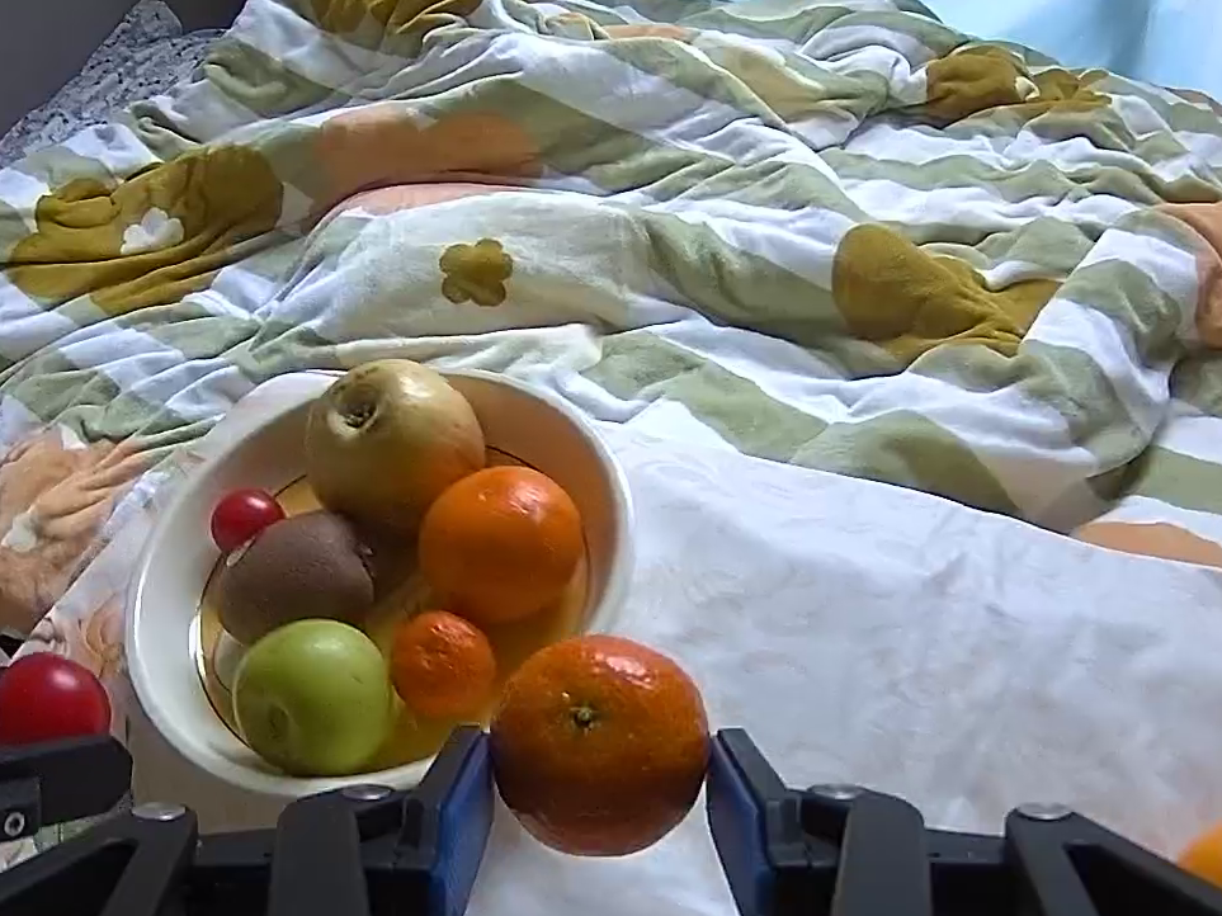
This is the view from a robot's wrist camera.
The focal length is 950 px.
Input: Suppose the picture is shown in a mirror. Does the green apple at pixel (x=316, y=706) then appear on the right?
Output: Yes
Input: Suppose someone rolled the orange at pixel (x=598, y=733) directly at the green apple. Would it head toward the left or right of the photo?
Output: Left
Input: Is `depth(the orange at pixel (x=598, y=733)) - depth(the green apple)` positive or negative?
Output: Negative
